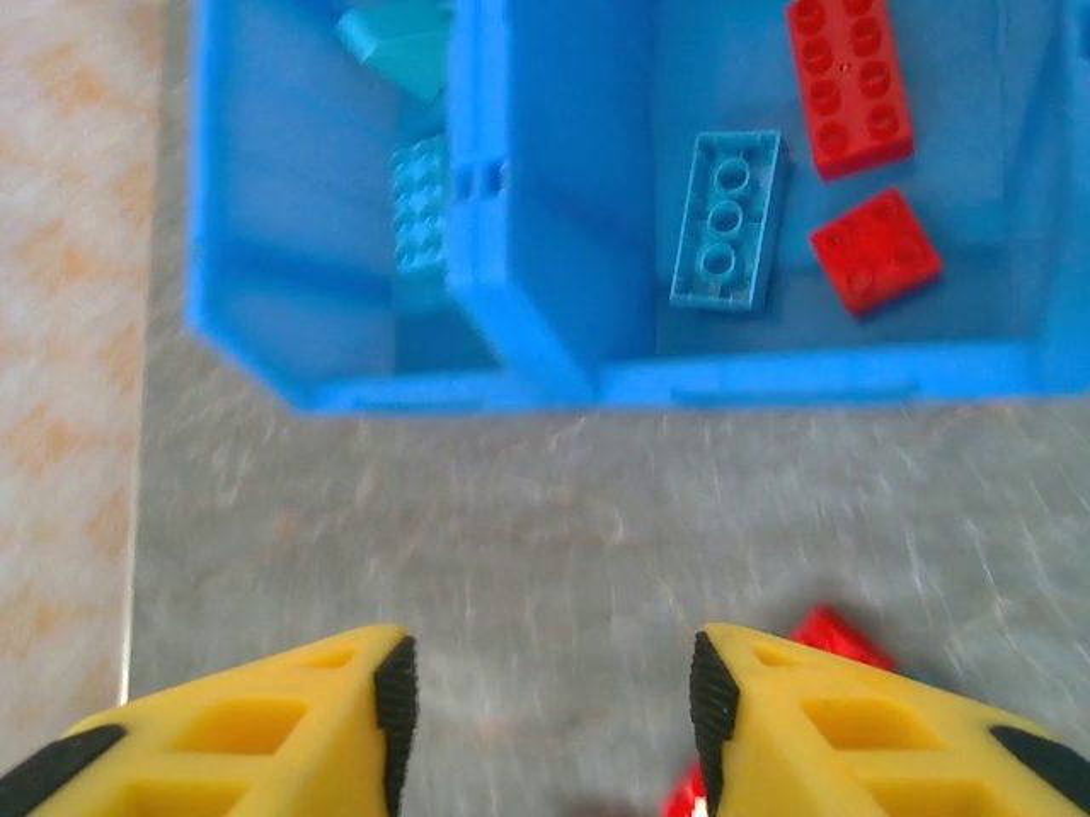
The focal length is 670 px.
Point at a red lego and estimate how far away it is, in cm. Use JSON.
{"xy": [842, 38], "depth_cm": 23.4}
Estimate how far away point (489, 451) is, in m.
0.331
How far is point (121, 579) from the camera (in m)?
0.570
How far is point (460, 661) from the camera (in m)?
0.335
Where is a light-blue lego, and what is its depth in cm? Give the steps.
Pixel: (740, 169)
Opposite edges: (717, 308), (745, 134)
Span in pixels = √((745 − 717)² + (308 − 134)²) = 176 px
Physical span ≈ 6.7 cm
Depth = focal length × physical span ÷ span in pixels = 670 × 6.7 ÷ 176 = 25.5 cm
